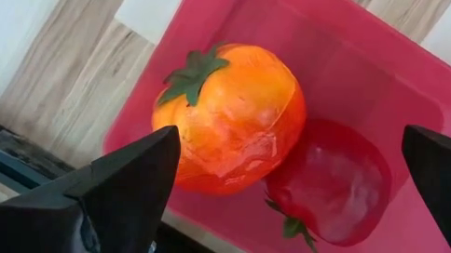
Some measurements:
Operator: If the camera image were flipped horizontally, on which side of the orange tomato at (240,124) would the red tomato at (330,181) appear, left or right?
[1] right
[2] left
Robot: 2
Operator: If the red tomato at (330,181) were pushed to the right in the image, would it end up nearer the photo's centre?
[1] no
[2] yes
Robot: 1
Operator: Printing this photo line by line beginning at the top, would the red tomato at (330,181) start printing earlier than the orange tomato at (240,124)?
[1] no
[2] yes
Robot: 1
